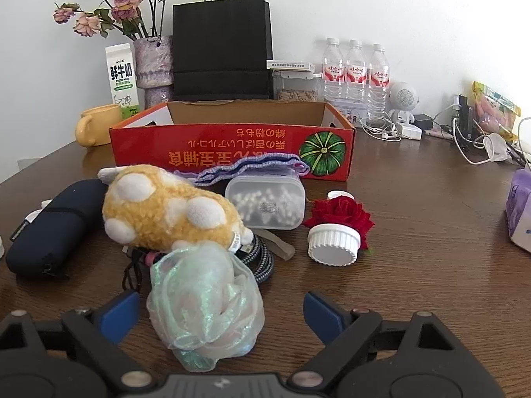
Reply with right or left: which side of the red fabric rose seen at (340,210) is the yellow-and-white plush toy seen at (164,208) on in the image?
Answer:
left
Check this for me: is the pale iridescent organza pouch seen at (205,305) narrower than 30 mm?
Answer:
no
To reach the pale iridescent organza pouch seen at (205,305), does the red fabric rose seen at (340,210) need to go left or right, judging by the image?
Answer:
left
In the image, going from the pale iridescent organza pouch seen at (205,305) to the yellow-and-white plush toy seen at (164,208), is the direction up or down?
Answer:
up
camera-relative depth of the red fabric rose seen at (340,210) versus the pale iridescent organza pouch seen at (205,305): closer or farther?
Answer:
farther
The direction from the pale iridescent organza pouch seen at (205,305) to the red fabric rose seen at (340,210) in the image: down or up?
Answer:
up
